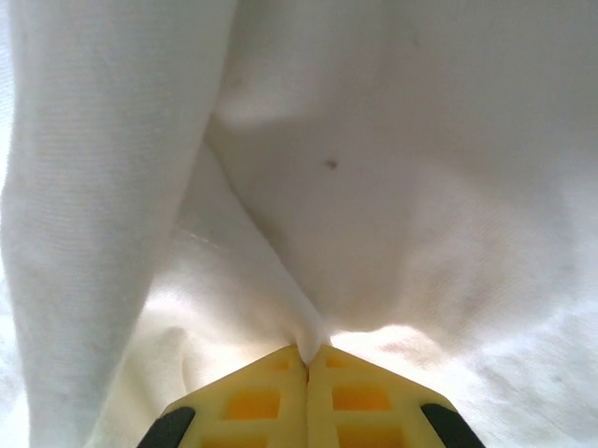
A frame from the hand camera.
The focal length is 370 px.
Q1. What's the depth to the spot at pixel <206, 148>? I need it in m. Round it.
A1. 0.09 metres

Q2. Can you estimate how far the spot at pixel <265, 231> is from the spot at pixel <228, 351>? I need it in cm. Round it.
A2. 4 centimetres

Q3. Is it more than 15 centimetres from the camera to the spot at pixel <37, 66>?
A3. no

